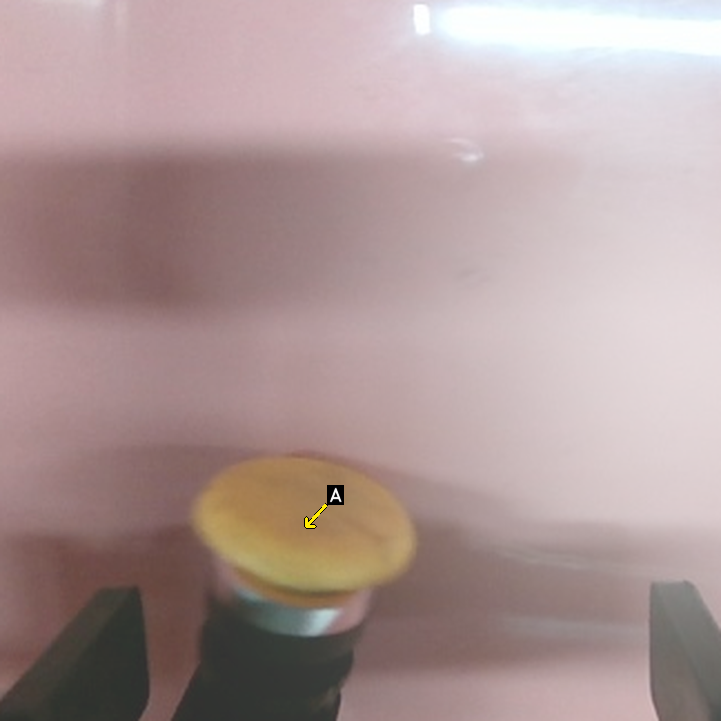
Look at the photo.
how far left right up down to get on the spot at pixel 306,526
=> 15 millimeters to the left / 22 millimeters up
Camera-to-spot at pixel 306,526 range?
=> 145 millimeters
